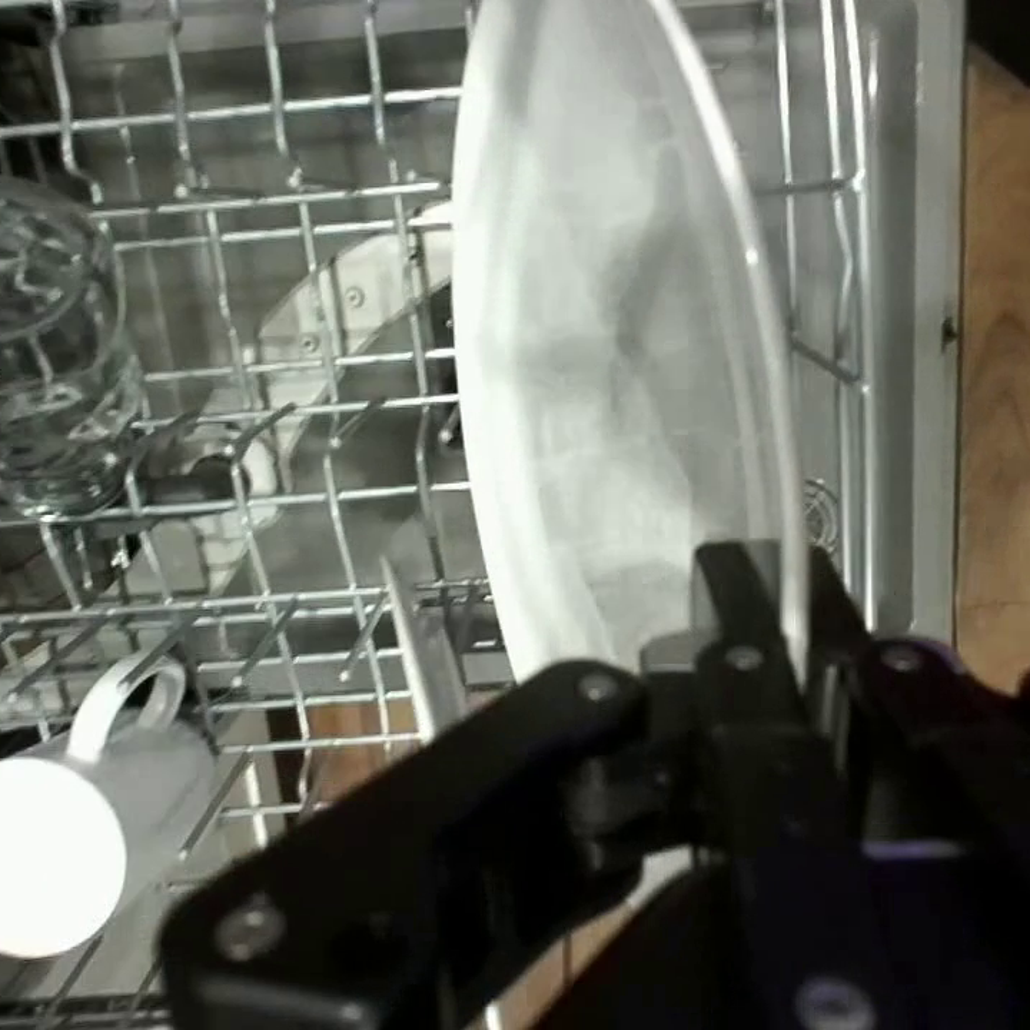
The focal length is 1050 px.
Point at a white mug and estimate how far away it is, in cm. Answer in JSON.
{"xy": [32, 860], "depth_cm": 44.1}
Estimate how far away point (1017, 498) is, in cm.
107.2
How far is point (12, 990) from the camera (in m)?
0.60
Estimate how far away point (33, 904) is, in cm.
44.3
